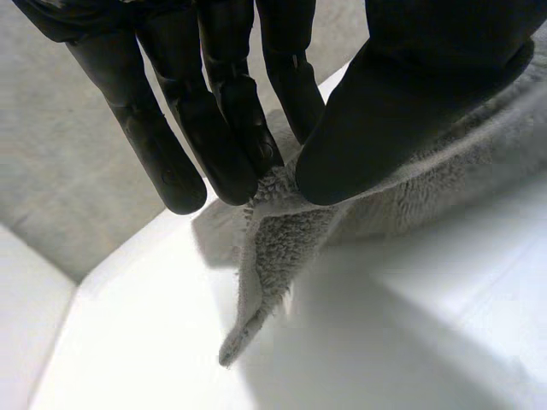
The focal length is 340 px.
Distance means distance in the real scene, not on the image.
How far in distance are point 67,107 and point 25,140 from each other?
0.269ft

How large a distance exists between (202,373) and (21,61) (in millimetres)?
545

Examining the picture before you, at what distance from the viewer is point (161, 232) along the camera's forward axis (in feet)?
1.677

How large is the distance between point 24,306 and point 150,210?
0.239 m

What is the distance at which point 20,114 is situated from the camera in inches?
20.13

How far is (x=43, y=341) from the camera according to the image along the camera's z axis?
41.4 centimetres

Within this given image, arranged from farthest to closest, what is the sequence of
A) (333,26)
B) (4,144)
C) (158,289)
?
(333,26) → (4,144) → (158,289)

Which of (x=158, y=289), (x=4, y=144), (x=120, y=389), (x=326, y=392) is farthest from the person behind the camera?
(x=4, y=144)

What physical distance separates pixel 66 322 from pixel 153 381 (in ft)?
1.012

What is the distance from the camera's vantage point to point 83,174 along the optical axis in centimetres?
56.1

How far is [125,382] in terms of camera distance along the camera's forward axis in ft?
0.852

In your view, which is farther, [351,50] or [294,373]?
[351,50]

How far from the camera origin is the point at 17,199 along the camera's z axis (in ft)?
1.759

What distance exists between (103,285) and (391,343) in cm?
45.6

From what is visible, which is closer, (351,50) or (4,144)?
(4,144)

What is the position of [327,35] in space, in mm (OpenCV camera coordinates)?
(105, -339, 655)

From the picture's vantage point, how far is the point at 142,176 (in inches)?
23.40

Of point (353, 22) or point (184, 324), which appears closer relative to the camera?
point (184, 324)

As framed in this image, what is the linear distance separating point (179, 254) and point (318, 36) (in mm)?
503

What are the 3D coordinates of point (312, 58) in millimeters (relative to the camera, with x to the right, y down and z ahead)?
(75, -294, 656)

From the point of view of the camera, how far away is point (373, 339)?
0.157 metres

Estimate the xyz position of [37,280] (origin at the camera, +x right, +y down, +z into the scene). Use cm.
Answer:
(-35.5, 10.9, 49.8)

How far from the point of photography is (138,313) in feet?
1.116
